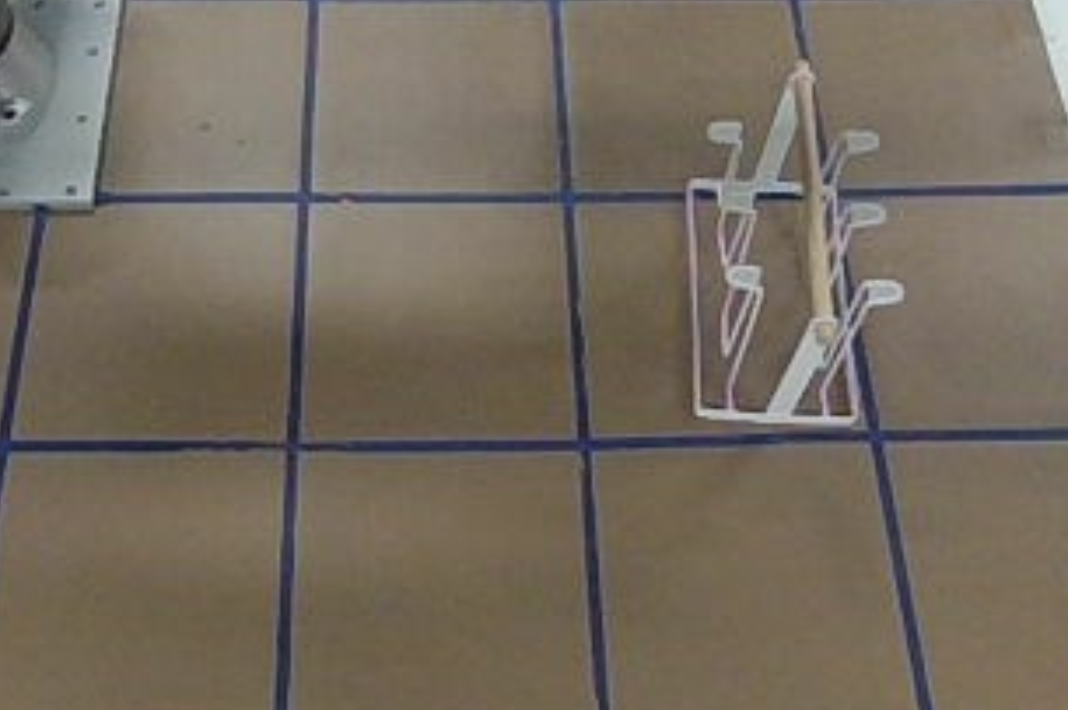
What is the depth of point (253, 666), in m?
0.97
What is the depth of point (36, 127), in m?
1.20
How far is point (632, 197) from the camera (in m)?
1.18
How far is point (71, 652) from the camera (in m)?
0.98
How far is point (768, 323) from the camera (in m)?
1.11
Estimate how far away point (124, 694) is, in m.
0.97
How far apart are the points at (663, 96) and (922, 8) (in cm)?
28.6
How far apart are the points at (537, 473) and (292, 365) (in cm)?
22.6
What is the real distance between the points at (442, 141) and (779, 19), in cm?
36.2
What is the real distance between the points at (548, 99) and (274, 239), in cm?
29.5
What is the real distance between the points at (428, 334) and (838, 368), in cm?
34.5
